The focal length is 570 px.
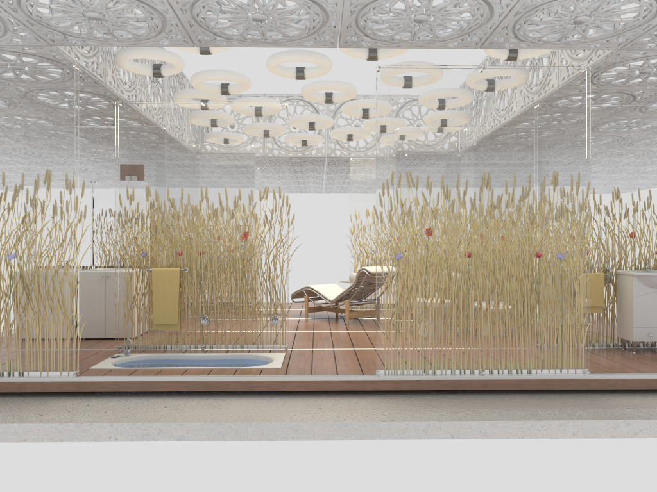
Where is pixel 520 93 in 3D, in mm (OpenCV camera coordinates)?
(1611, -1278, 4771)

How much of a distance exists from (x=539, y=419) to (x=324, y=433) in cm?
157

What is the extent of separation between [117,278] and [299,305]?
16.1 feet

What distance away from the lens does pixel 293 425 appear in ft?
13.3

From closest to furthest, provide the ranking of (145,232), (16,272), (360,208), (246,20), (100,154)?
(246,20), (16,272), (145,232), (100,154), (360,208)

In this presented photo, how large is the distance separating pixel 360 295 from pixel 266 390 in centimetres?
368

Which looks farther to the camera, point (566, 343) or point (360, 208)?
point (360, 208)

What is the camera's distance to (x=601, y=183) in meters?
6.05

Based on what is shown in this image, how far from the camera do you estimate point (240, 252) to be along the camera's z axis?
19.6ft

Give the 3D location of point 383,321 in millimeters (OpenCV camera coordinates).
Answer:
(463, 635, 4751)

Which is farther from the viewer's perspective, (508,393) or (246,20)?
(508,393)

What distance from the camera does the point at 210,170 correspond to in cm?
597

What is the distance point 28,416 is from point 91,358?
1334 millimetres

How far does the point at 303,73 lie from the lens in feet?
21.0

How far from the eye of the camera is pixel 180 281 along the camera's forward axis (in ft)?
19.6

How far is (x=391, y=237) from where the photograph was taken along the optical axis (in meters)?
4.75

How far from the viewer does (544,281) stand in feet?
15.7

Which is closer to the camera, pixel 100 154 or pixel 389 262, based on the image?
pixel 389 262

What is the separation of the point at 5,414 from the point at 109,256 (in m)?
3.14

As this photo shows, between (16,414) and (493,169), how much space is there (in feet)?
13.8

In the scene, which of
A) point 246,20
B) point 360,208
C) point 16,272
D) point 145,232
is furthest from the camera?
point 360,208

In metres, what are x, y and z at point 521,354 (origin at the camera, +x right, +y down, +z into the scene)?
(1.62, 0.91, 4.77)

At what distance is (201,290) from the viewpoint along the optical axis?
5965 mm
